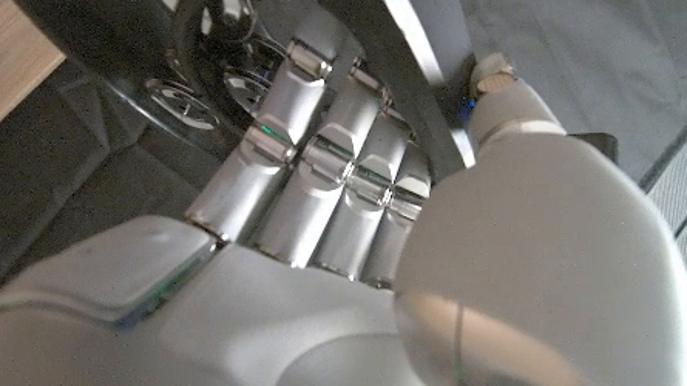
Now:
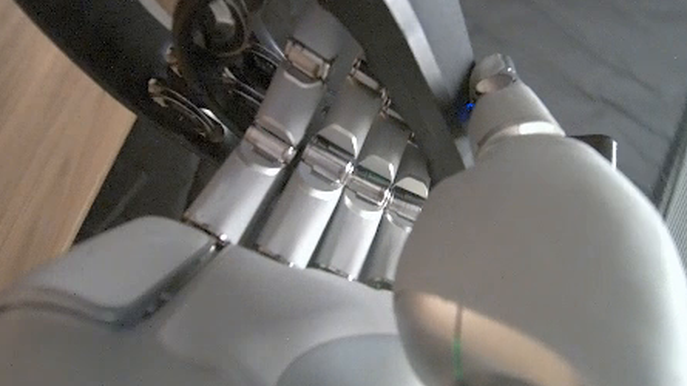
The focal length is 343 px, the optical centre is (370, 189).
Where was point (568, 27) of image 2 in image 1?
[579, 65]
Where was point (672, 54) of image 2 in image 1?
[653, 127]
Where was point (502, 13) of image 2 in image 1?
[527, 27]
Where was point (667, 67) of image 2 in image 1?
[645, 136]
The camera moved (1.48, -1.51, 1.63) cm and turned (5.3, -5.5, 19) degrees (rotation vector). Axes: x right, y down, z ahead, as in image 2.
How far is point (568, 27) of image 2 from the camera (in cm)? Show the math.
In image 1: (579, 65)
Lens distortion: small, but non-square pixels can throw off triangulation
Estimated depth ~ 60.9 cm
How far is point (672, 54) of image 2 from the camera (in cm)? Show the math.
In image 1: (653, 127)
Lens distortion: small, but non-square pixels can throw off triangulation
Estimated depth ~ 66.2 cm
